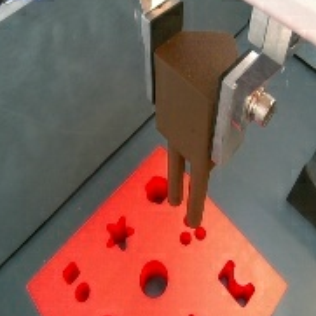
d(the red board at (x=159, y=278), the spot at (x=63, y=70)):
272 mm
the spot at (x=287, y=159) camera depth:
455 mm
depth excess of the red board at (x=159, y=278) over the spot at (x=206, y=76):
241 mm
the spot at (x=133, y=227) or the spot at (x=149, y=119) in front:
the spot at (x=133, y=227)
